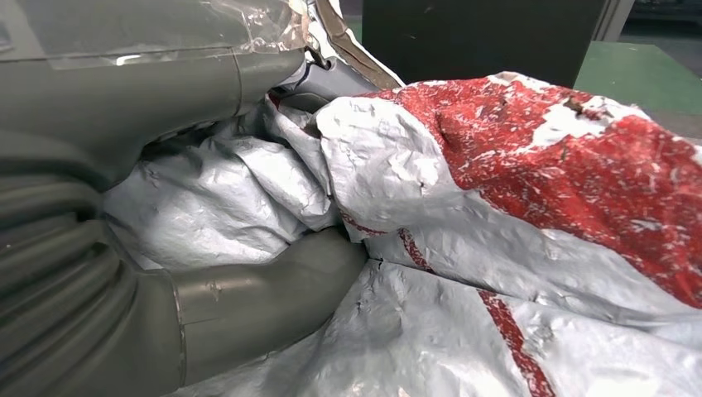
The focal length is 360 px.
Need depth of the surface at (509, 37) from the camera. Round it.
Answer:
Looking through the camera, the surface at (509, 37) is about 22 centimetres away.
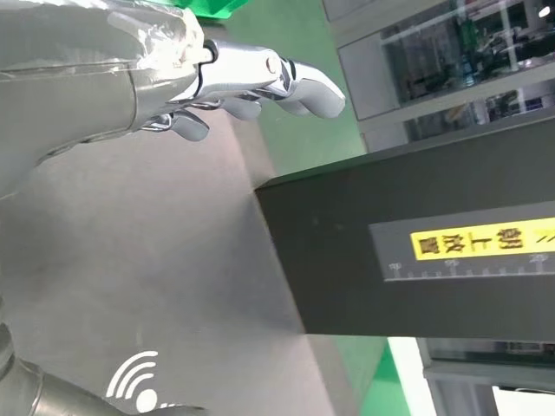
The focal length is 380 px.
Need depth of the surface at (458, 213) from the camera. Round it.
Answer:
Looking through the camera, the surface at (458, 213) is about 24 centimetres away.
